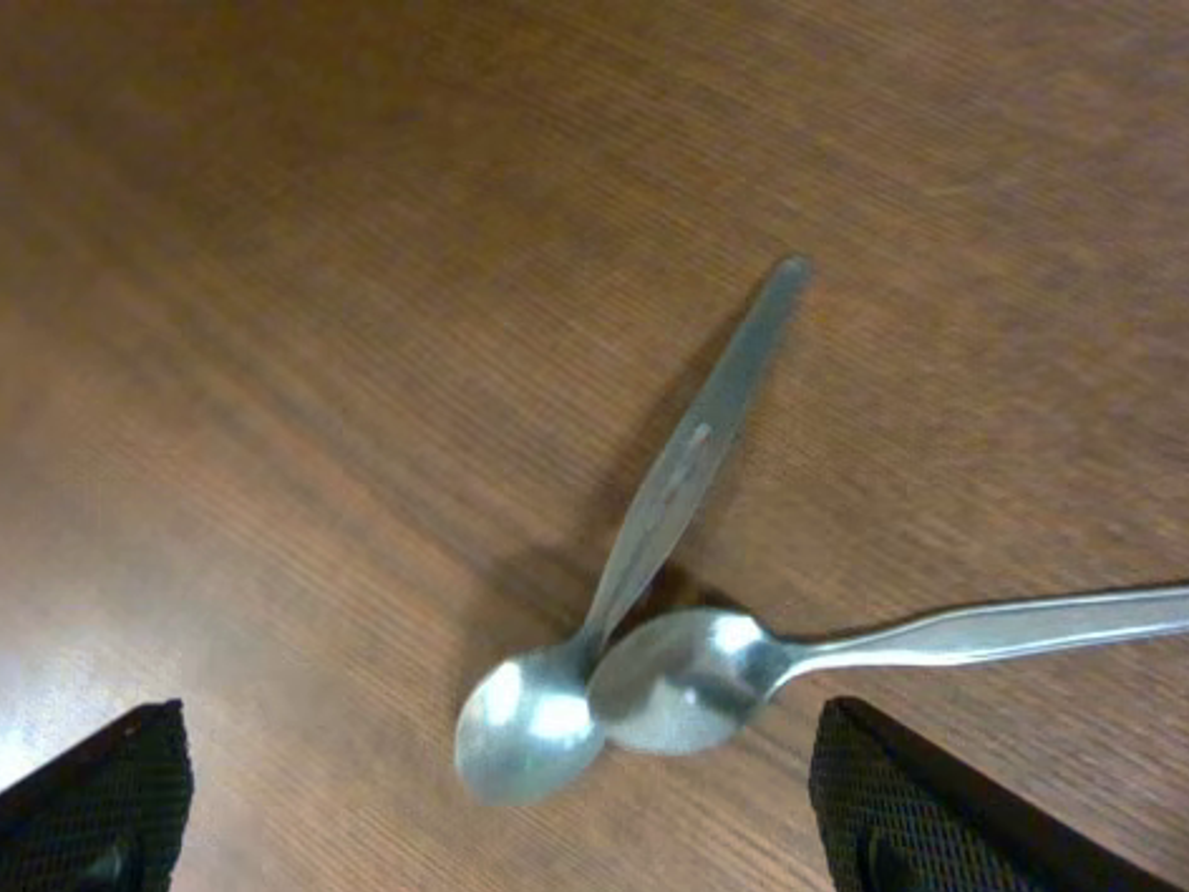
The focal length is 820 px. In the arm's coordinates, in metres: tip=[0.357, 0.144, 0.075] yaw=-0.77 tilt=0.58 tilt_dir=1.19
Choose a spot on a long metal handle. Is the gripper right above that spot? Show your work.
Long metal handle: pixel (673, 487)
Spot straight below the gripper: (593, 643)
Offset right in the picture ≈ 0.017 m
Offset up in the picture ≈ 0.033 m
Picture right, in the arm's axes = (cos(yaw), sin(yaw)) = (cos(-0.77), sin(-0.77)) = (0.718, -0.696)
Picture up, in the arm's axes = (-sin(yaw), cos(yaw)) = (0.696, 0.718)
Move = offset right × picture right + offset up × picture up = 0.017 × (0.718, -0.696) + 0.033 × (0.696, 0.718) = (0.035, 0.012) m
New position = tip + move = (0.357, 0.144) + (0.035, 0.012) = (0.392, 0.156) m
Distance to move = √(0.035² + 0.012²) = 0.037 m
Lined up (within 0.02 m)? 0.037 ≥ 0.02, so no
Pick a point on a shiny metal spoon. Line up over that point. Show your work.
Shiny metal spoon: pixel (691, 676)
Spot straight below the gripper: (593, 643)
Offset right in the picture ≈ 0.020 m
Offset up in the picture ≈ -0.005 m
Picture right, in the arm's axes = (cos(yaw), sin(yaw)) = (cos(-0.77), sin(-0.77)) = (0.718, -0.696)
Picture up, in the arm's axes = (-sin(yaw), cos(yaw)) = (0.696, 0.718)
Move = offset right × picture right + offset up × picture up = 0.020 × (0.718, -0.696) + (-0.005) × (0.696, 0.718) = (0.011, -0.018) m
New position = tip + move = (0.357, 0.144) + (0.011, -0.018) = (0.368, 0.126) m
Distance to move = √(0.011² + (-0.018)²) = 0.021 m
Lined up before moving (within 0.02 m)? 0.021 ≥ 0.02, so no
